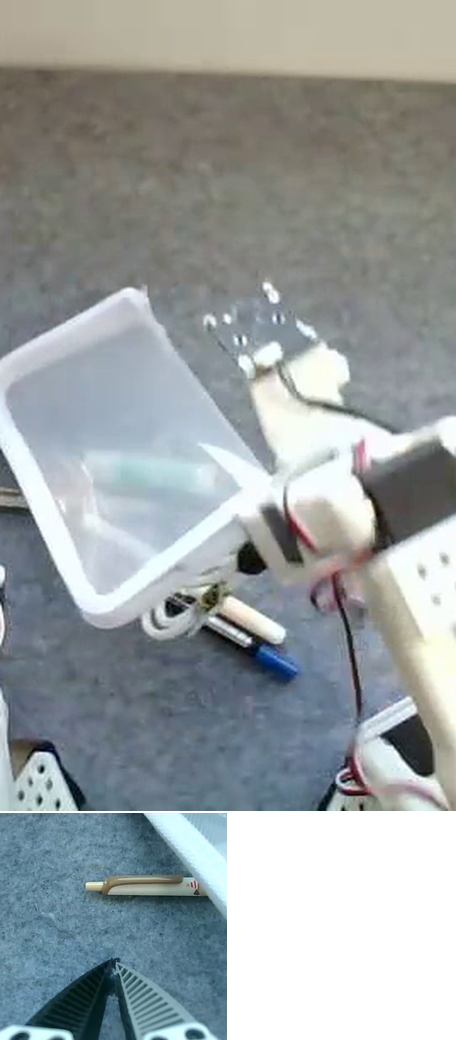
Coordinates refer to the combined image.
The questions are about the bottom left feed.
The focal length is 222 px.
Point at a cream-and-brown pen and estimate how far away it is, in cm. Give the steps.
Pixel: (145, 886)
Endpoints: (146, 895), (146, 875)
Apparent size = 895 - 875 = 20 px
True size ≈ 1.5 cm
Distance = focal length × true size / apparent size = 222 × 1.5 / 20 = 16.6 cm
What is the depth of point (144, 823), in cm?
18.4
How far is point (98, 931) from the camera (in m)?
0.177
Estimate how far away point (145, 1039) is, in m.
0.075
